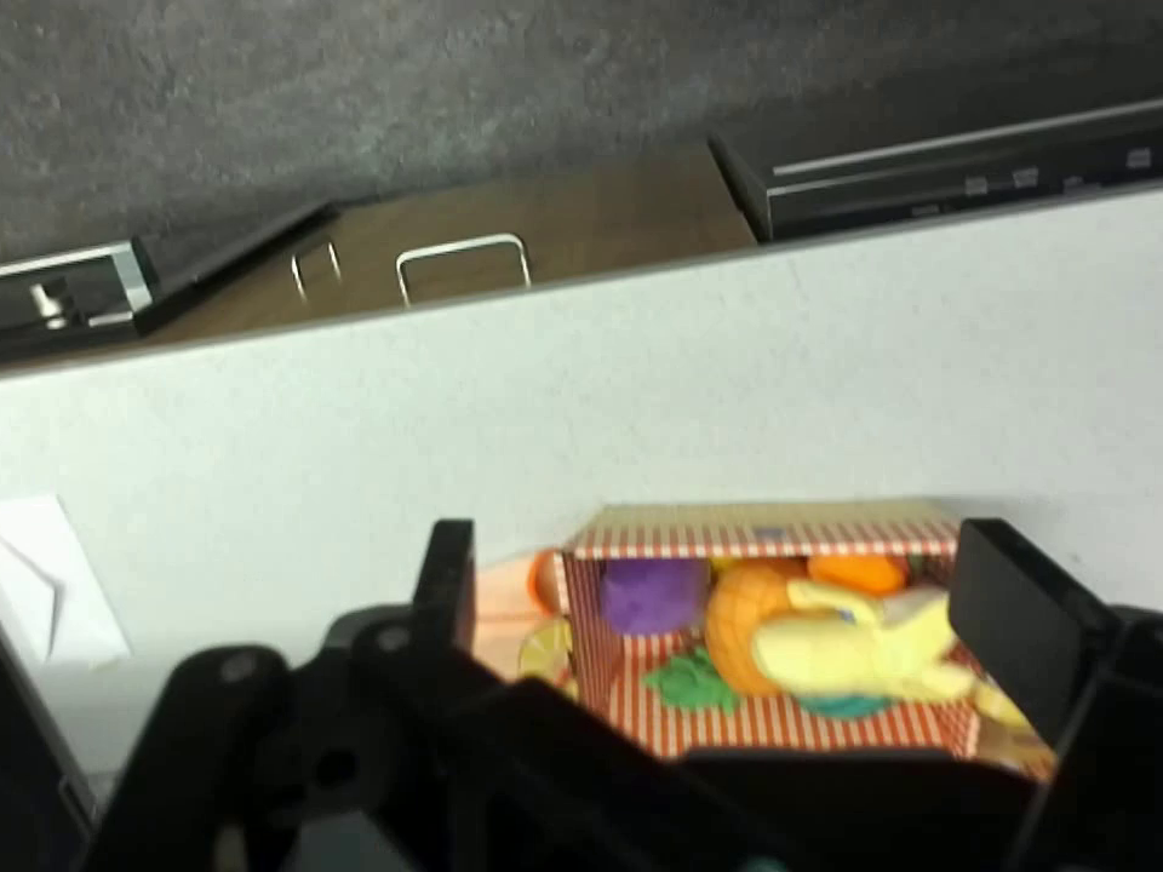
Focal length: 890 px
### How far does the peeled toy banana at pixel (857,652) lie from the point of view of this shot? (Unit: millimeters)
525 mm

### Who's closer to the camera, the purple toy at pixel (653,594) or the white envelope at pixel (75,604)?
the purple toy

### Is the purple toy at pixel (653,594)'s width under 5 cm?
no

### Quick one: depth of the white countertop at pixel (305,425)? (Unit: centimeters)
68.0 cm

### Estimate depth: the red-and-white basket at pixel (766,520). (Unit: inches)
24.5 in

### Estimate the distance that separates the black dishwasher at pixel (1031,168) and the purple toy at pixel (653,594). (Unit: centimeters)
37.0 cm

